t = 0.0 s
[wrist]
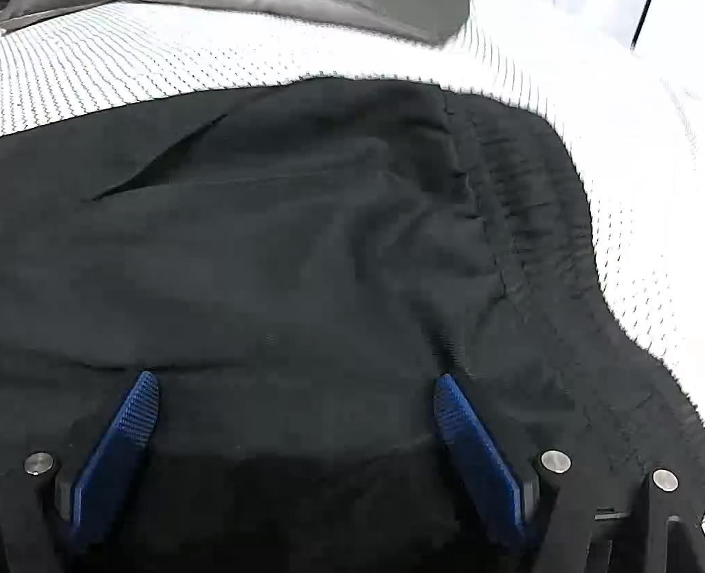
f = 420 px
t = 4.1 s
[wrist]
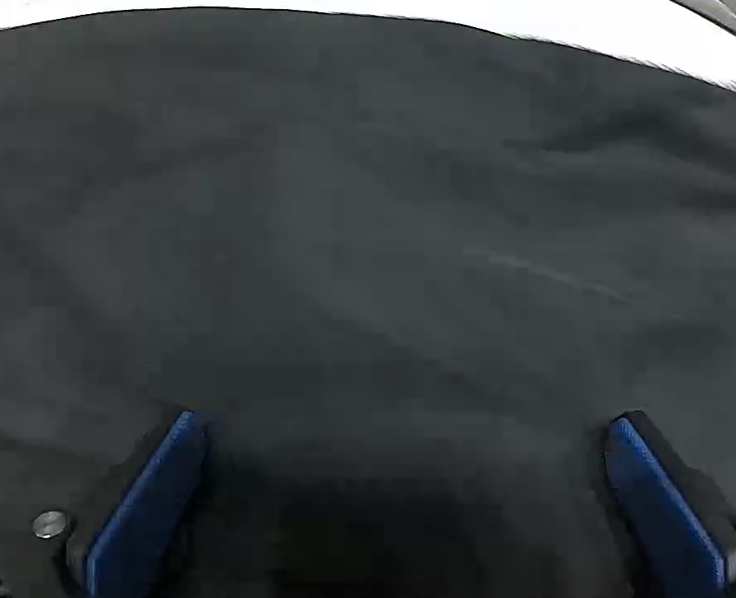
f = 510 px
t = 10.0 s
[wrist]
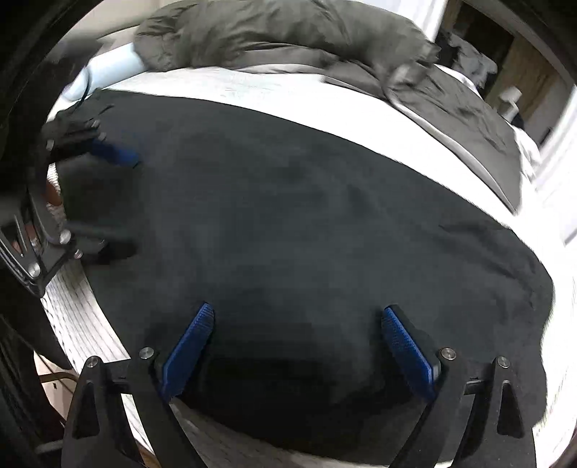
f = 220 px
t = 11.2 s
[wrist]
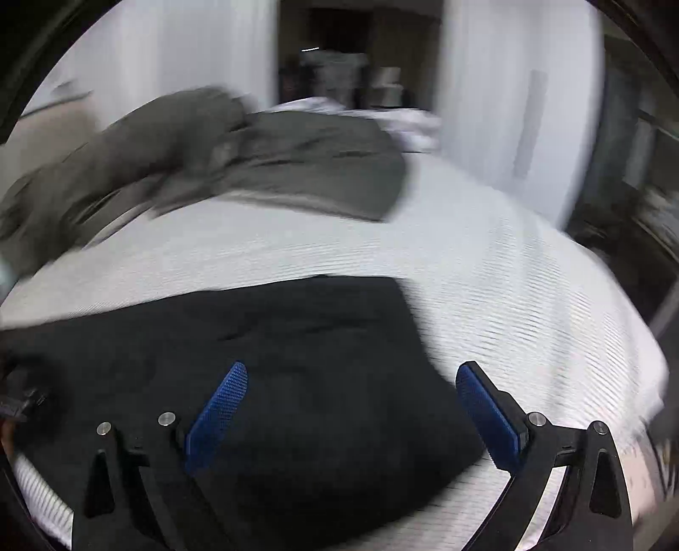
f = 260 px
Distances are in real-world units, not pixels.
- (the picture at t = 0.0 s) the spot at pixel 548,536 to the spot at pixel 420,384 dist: 7 cm
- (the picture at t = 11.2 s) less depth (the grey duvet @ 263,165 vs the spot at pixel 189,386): the spot at pixel 189,386
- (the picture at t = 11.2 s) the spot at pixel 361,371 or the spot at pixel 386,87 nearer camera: the spot at pixel 361,371
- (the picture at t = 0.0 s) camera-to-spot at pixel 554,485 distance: 7 cm
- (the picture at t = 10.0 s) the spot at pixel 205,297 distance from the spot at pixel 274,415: 8 cm
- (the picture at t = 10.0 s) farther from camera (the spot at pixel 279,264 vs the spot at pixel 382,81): the spot at pixel 382,81
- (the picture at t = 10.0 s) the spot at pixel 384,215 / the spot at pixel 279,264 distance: 9 cm
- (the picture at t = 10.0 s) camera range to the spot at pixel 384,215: 17 cm
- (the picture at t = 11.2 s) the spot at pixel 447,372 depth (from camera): 26 cm
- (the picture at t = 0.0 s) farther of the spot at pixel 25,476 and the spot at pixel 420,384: the spot at pixel 420,384
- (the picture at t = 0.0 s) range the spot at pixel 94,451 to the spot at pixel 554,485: 9 cm
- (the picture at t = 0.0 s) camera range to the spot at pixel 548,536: 6 cm
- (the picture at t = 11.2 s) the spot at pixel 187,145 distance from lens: 58 cm
